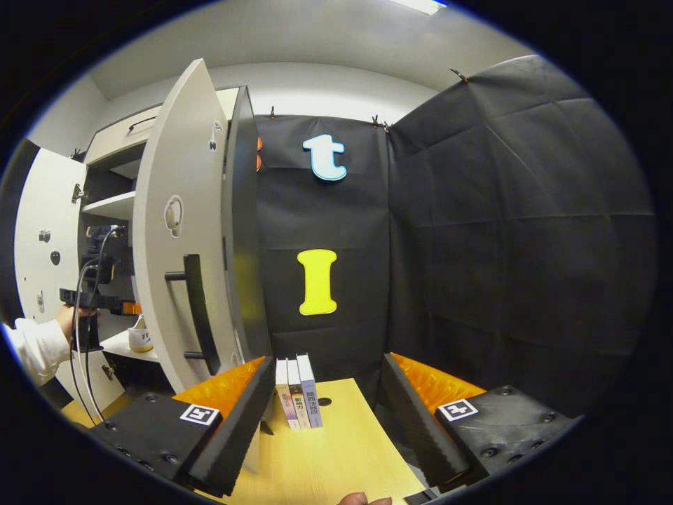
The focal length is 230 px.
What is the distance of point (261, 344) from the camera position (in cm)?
53.4

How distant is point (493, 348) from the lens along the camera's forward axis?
1.721ft

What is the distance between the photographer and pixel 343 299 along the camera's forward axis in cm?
103.5

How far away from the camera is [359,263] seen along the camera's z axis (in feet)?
3.490

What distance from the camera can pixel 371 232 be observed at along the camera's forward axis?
1.088 metres

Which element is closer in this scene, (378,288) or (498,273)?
(498,273)

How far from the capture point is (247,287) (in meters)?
0.482

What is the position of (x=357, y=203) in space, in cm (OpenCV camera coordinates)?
(10.6, -26.9, 107.0)

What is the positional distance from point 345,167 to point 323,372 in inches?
46.53

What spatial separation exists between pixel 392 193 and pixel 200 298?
3.556ft

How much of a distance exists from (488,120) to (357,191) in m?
0.726

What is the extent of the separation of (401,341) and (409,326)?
0.111 meters

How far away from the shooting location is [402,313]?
1008 mm

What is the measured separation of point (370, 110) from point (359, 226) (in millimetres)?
895

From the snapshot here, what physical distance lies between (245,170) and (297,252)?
1.718 feet

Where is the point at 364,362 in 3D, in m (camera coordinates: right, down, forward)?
(0.156, 0.670, 1.071)

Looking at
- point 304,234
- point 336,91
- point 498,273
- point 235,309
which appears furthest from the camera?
point 336,91

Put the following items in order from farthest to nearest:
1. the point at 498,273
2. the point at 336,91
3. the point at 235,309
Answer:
the point at 336,91
the point at 498,273
the point at 235,309

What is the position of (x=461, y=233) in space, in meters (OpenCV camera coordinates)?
(0.442, -0.076, 0.706)

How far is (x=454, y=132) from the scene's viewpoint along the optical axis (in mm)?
674

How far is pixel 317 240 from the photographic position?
1.002m

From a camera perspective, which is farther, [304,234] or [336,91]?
[336,91]
